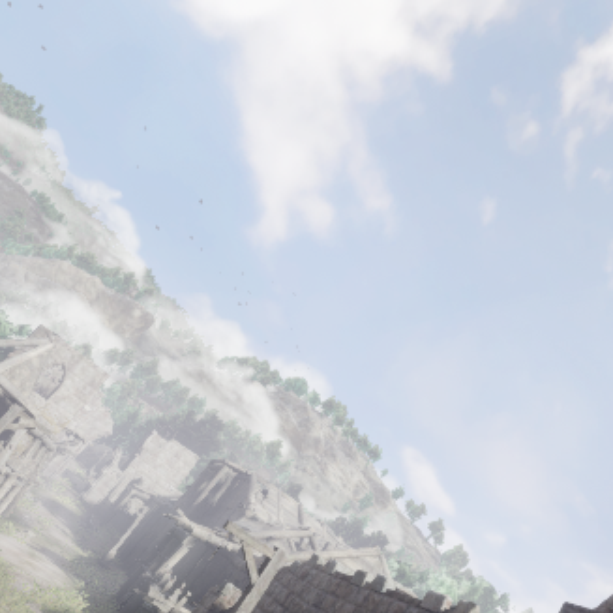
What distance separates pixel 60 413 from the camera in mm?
49621

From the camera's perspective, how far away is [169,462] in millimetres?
74906

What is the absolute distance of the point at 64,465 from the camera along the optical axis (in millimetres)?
70939

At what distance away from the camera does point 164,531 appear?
4597cm

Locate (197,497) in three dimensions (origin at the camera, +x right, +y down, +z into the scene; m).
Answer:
(-7.79, 14.69, 45.25)

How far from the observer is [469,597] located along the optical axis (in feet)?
116

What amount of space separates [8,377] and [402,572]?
25.2 m

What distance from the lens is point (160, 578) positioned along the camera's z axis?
26581 millimetres

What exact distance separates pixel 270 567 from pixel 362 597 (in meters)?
2.13

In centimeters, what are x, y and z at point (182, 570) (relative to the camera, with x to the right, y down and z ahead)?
(-671, 1501, 3328)

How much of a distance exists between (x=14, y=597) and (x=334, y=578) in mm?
10063

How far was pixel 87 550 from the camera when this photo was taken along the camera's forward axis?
45.6 meters

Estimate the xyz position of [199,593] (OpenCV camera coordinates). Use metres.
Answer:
(-4.77, 13.32, 26.98)

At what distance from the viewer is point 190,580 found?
99.8 ft

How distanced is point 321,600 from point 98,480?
210ft

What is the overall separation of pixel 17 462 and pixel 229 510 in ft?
55.1

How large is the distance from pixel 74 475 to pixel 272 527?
56.7m

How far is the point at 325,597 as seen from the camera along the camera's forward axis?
13.7 meters
